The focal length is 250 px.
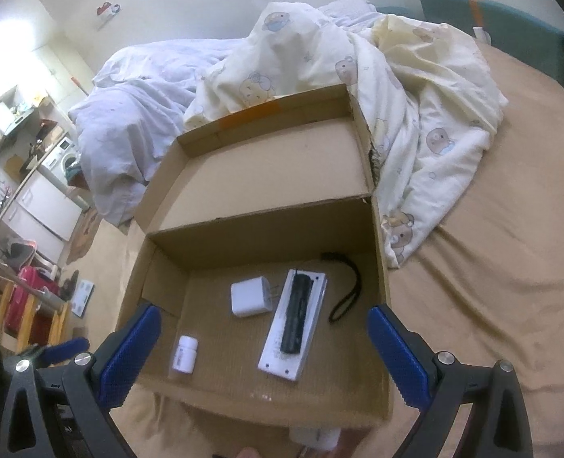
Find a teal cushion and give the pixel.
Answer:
(510, 32)

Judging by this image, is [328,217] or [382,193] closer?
[328,217]

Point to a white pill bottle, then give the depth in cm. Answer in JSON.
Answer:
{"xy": [184, 353], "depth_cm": 26.6}

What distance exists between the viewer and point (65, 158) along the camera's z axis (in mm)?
1980

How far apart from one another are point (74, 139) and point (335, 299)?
3.397 m

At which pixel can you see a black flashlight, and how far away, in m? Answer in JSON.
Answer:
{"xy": [298, 315], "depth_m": 0.238}

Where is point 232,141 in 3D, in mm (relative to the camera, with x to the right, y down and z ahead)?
(-77, -139, 373)

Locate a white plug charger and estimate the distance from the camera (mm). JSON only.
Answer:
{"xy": [250, 297], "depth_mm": 279}

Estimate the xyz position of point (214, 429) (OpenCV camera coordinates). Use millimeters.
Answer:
(-75, 235, 214)

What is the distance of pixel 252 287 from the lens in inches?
11.24

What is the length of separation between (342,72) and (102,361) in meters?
0.400

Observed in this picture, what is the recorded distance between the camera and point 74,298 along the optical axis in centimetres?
128.5

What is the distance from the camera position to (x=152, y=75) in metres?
0.664

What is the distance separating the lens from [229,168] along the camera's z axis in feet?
1.061

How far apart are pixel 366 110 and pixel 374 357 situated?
284 millimetres

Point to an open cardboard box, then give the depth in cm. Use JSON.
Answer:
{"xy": [383, 279], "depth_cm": 16.7}

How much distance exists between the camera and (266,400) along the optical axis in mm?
225

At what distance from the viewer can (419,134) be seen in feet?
1.001

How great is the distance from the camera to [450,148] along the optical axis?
27.5cm

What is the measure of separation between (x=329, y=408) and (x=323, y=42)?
0.496 metres

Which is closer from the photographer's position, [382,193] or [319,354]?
[319,354]

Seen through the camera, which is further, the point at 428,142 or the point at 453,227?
the point at 428,142
